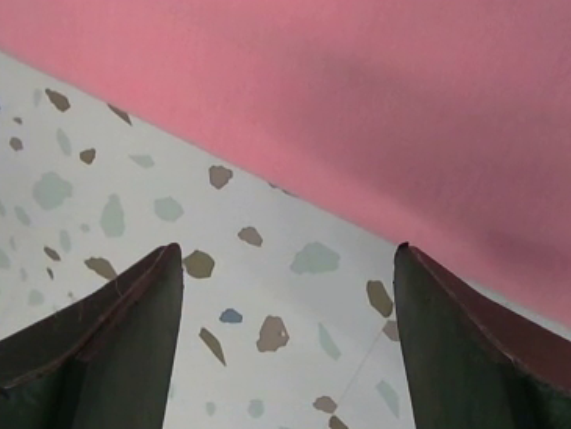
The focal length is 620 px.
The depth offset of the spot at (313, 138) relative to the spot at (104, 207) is -64 mm.
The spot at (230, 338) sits 252 mm from the camera.
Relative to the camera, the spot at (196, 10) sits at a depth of 195 mm.
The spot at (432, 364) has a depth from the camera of 112 mm.
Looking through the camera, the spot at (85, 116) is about 242 mm away.
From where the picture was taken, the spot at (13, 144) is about 271 mm away.
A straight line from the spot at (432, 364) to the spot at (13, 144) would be 224 mm long.
